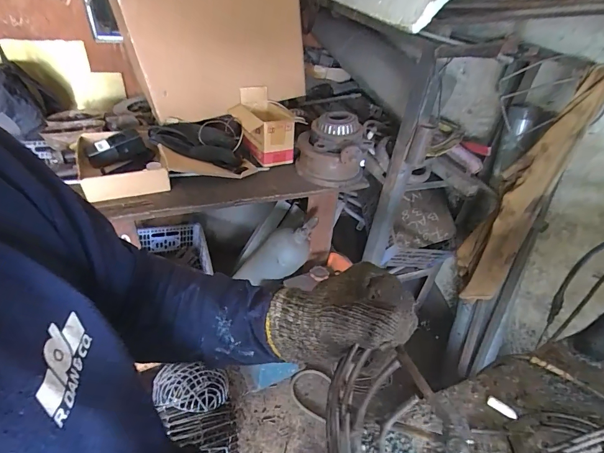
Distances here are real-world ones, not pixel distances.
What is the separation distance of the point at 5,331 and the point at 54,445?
0.061m

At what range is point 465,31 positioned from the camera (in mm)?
933

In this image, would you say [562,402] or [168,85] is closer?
[562,402]

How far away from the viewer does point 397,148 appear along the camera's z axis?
103.4 centimetres

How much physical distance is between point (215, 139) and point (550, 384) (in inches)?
42.28

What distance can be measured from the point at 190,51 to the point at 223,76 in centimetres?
15.4

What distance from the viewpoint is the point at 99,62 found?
1.575m

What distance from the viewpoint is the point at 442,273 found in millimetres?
1541

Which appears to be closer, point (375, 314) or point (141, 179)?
point (375, 314)

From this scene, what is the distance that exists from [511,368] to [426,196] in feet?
3.207

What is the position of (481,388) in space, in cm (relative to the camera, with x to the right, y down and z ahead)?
(25.0, 22.6, 48.4)

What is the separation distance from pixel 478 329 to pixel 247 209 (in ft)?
3.840

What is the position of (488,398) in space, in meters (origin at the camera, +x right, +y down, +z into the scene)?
(0.255, 0.235, 0.474)

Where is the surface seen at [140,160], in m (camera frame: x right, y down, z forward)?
(-0.492, -0.199, 1.083)

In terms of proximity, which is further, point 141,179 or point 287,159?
point 287,159

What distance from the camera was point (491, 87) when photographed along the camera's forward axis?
1198 millimetres

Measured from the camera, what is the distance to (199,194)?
1007 millimetres

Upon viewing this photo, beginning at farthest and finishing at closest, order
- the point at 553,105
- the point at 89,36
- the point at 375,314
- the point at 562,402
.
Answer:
the point at 89,36, the point at 553,105, the point at 562,402, the point at 375,314

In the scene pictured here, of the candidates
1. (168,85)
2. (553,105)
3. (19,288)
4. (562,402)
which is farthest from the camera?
(168,85)

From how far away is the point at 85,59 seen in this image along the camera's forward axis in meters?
1.544

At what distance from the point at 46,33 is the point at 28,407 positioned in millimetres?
1769

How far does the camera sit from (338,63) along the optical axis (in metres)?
1.677

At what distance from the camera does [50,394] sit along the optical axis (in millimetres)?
174
